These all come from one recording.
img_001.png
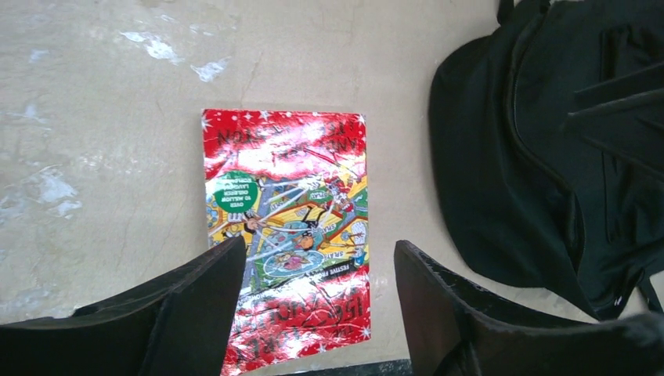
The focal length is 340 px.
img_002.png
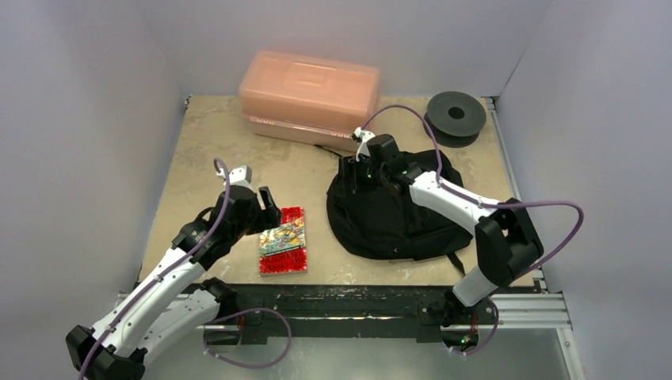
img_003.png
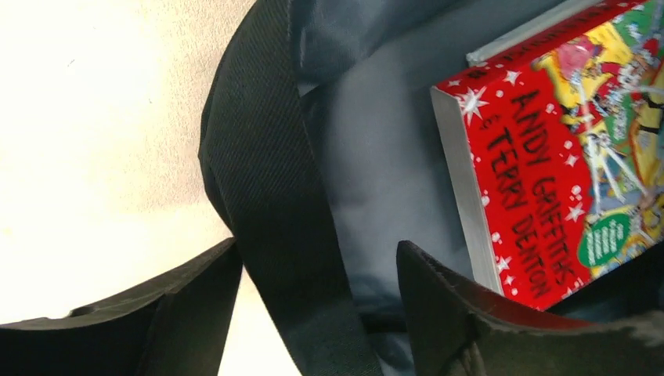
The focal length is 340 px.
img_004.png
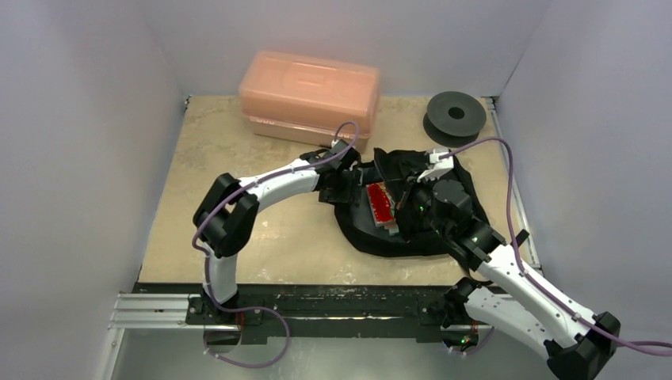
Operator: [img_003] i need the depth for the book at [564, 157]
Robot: Approximately 15.3 centimeters.
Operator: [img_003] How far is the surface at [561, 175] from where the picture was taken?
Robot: The surface at [561, 175] sits about 15.6 centimeters away.
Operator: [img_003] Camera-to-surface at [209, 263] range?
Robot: The surface at [209, 263] sits about 10.8 centimeters away.
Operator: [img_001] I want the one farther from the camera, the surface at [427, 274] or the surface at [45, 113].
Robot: The surface at [45, 113] sits farther back.
